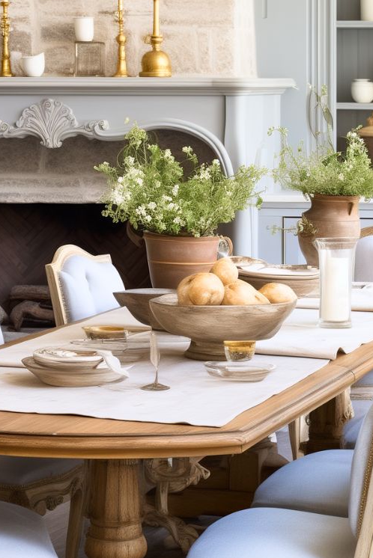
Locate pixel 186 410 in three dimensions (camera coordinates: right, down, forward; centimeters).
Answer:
(0, 24, 265)

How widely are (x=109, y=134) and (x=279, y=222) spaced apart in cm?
84

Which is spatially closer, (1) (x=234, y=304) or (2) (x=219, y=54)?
(1) (x=234, y=304)

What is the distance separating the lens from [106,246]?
653 centimetres

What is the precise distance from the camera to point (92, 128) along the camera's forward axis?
223 inches

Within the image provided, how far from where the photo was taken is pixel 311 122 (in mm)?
6310

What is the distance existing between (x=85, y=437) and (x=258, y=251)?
354 cm

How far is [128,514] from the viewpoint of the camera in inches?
116

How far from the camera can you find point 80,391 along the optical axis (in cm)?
283

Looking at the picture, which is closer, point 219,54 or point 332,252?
point 332,252

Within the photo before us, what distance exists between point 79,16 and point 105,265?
1.92 metres

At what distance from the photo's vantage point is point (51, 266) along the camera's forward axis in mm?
3931

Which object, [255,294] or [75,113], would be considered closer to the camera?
[255,294]

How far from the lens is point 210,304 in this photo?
3047mm

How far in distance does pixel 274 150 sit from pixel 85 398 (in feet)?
12.0

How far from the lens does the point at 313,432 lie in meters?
4.16

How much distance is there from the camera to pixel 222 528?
2.79 metres

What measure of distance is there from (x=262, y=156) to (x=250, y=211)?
0.45m

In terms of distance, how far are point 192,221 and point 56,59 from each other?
2.65 metres

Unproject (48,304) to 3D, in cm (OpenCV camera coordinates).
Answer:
(-61, 11, 630)

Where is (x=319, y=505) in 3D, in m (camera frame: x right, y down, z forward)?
(0.28, 0.48, 3.08)
